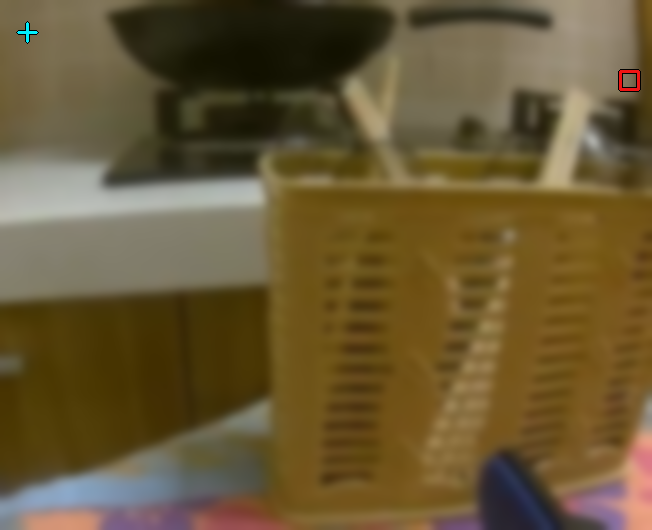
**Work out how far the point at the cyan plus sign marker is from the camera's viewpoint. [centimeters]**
78.4 centimeters

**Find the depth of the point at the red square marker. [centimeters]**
103.9 centimeters

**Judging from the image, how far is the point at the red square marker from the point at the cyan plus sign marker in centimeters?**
108.2 centimeters

